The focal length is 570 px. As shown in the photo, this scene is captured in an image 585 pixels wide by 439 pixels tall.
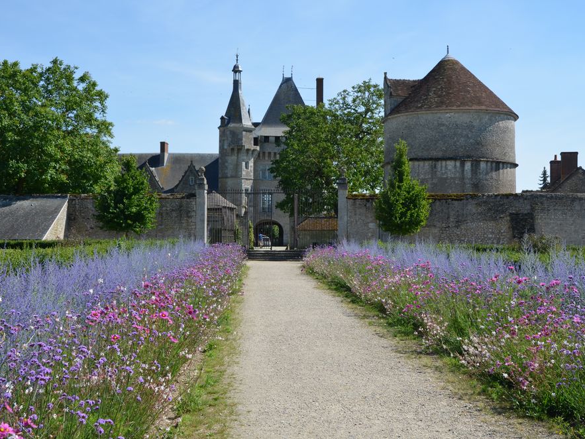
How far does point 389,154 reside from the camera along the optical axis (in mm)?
32650

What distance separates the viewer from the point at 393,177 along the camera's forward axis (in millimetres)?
23480

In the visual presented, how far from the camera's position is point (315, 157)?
33.1m

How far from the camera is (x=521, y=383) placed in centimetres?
465

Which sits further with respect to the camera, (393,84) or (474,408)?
(393,84)

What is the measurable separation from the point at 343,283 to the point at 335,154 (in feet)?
68.8

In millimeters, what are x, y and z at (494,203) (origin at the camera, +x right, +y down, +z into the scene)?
(8551, -659, 23912)

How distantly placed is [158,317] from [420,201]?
19.0 m

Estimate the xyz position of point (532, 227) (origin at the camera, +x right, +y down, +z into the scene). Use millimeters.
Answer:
(9997, 316, 23489)

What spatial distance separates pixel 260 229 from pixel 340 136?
23950 millimetres

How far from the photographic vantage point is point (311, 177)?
33.6 metres

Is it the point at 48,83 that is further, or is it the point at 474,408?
the point at 48,83

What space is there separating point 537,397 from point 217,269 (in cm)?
716

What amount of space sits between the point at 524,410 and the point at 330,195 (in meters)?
27.4

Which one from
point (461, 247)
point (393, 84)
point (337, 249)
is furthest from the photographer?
point (393, 84)

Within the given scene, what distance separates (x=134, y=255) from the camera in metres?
9.93

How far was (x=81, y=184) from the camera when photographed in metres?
28.4

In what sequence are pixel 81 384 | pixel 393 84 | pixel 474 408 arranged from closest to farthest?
pixel 81 384, pixel 474 408, pixel 393 84

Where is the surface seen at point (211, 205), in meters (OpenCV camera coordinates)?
(-4.41, -0.78, 30.86)

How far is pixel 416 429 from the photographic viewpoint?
406 centimetres

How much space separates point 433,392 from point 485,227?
2023 cm

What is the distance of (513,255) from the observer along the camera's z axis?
35.2ft

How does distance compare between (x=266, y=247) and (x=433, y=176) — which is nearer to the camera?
(x=433, y=176)
